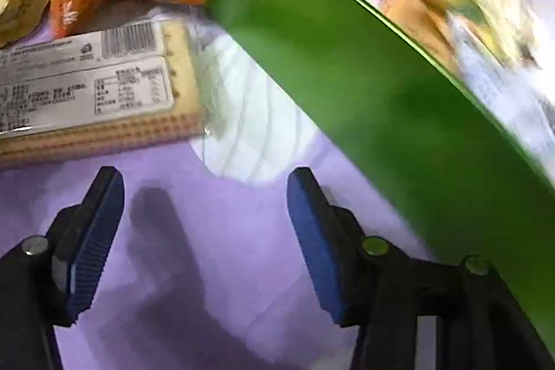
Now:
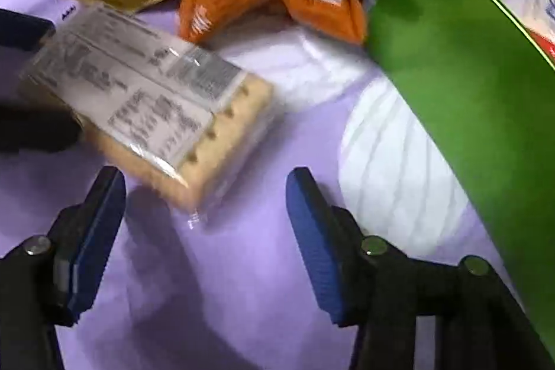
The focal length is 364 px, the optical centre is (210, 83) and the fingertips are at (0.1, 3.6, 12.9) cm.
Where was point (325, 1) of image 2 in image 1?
out of view
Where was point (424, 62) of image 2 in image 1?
[255, 13]
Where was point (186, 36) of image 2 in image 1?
[60, 30]
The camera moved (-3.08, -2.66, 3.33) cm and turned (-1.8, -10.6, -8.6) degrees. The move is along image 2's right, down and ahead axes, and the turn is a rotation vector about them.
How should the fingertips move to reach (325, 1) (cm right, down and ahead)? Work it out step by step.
Match in image 1: out of view, so can't triangulate
Depth ≈ 13.2 cm
Right of the camera ≈ 4.4 cm
Down from the camera ≈ -3.1 cm
Offset = (right, down, depth) − fingertips = (4.4, -3.1, 13.2) − (0.1, 3.6, 12.9) = (4.3, -6.7, 0.3) cm
If I closed now, would that point be between the fingertips? no
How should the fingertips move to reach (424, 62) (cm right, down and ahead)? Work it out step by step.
Match in image 1: (255, 13)
Lens distortion: too large to triangulate
Depth ≈ 12.1 cm
Right of the camera ≈ 8.2 cm
Down from the camera ≈ -0.8 cm
Offset = (right, down, depth) − fingertips = (8.2, -0.8, 12.1) − (0.1, 3.6, 12.9) = (8.1, -4.4, -0.8) cm
If I closed now, would that point be between the fingertips? no
